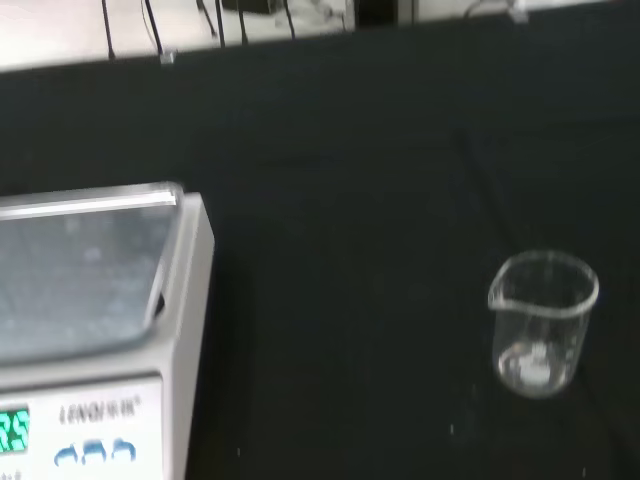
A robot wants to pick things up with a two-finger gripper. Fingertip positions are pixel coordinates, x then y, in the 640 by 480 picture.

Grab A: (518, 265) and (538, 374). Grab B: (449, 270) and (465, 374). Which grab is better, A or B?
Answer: A

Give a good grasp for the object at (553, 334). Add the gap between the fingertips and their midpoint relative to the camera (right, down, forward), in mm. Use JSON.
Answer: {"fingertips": [[472, 302], [609, 330]], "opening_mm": 76, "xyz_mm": [127, 44, 362]}

